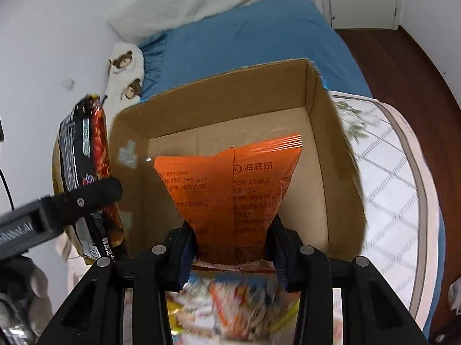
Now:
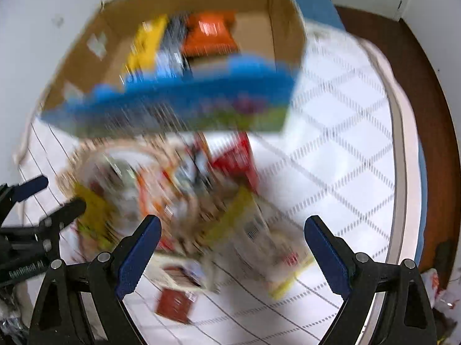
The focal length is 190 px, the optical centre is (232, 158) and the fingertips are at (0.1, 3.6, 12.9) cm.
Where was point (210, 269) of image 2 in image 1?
out of view
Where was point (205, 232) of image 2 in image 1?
[271, 324]
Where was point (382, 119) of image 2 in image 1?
[412, 219]
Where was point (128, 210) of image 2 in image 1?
[199, 310]
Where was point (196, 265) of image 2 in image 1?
out of view
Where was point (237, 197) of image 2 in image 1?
[297, 301]
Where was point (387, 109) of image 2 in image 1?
[416, 202]
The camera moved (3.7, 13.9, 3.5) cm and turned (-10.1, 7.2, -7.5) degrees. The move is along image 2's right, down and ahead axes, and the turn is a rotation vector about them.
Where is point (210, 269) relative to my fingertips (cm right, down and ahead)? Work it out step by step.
In image 1: out of view, so can't triangulate
Depth ≈ 22.1 cm
Right of the camera ≈ -3.0 cm
Down from the camera ≈ 15.0 cm
From the fingertips = (right, down, depth) - fingertips = (-3.0, 15.0, 22.1) - (0.1, 3.6, 12.9) = (-3.1, 11.4, 9.2) cm
Would the fingertips close on that exact spot? no
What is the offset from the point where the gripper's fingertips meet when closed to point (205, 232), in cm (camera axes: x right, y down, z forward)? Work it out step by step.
In image 1: (271, 324)
Lens distortion: too large to triangulate
Depth ≈ 22.8 cm
Right of the camera ≈ -3.5 cm
Down from the camera ≈ 9.5 cm
From the fingertips = (right, down, depth) - fingertips = (-3.5, 9.5, 22.8) - (0.1, 3.6, 12.9) = (-3.6, 5.9, 9.9) cm
Would the fingertips close on that exact spot? no
